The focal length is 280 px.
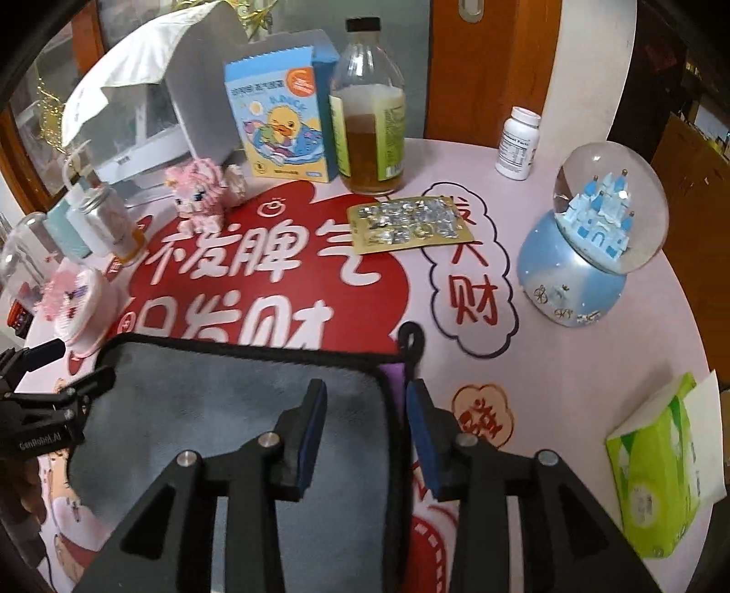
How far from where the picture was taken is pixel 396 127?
223mm

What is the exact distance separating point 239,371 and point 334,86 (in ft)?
0.871

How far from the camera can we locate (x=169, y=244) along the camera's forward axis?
0.278 m

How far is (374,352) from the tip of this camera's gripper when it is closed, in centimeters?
6.1

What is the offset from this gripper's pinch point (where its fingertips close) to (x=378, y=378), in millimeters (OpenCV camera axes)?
(6, 6, 48)

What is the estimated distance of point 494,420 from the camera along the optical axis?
170 millimetres

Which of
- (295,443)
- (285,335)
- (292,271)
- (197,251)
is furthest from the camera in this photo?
(197,251)

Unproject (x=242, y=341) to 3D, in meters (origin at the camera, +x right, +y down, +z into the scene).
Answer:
(-0.099, 0.022, 0.208)

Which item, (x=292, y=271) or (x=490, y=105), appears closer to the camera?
(x=292, y=271)

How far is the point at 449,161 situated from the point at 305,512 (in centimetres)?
42.2

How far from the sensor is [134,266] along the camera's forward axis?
0.266 meters

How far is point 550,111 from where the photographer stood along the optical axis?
293mm

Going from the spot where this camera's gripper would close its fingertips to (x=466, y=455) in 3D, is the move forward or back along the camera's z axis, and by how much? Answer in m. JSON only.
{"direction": "back", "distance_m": 0.059}

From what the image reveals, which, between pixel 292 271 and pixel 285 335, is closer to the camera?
pixel 285 335

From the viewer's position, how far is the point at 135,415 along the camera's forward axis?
0.536ft

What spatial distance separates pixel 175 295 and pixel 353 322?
18.7 centimetres

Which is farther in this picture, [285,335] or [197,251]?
[197,251]

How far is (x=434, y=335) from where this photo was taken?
0.205 metres

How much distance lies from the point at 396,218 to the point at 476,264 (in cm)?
9.0

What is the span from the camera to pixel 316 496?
0.146 meters

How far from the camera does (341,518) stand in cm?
13.7

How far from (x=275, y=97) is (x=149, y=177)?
0.835 feet

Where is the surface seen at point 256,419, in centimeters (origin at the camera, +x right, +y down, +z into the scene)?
(-7.5, 7.3, 17.1)

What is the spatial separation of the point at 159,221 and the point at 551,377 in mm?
505

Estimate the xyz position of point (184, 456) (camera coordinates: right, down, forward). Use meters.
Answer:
(-0.055, 0.043, 0.063)

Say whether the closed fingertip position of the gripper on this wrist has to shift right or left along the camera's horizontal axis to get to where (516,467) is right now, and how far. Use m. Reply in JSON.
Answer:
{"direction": "right", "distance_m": 0.044}

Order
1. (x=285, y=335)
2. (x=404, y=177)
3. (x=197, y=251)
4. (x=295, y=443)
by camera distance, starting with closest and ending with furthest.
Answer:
(x=295, y=443)
(x=285, y=335)
(x=197, y=251)
(x=404, y=177)
